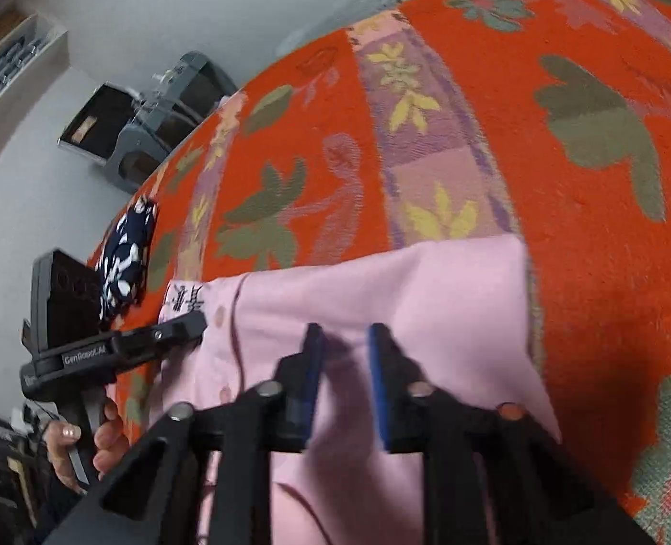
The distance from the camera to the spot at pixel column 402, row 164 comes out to 15.4cm.
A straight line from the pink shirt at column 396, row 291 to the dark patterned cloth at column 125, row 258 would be 39.4cm long.
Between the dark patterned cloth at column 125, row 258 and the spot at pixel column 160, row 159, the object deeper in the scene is the spot at pixel column 160, row 159.
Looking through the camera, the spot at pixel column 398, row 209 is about 14.7cm away.
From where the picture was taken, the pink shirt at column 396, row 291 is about 11.3cm away.
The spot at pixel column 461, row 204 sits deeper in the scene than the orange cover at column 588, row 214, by 3.9cm.
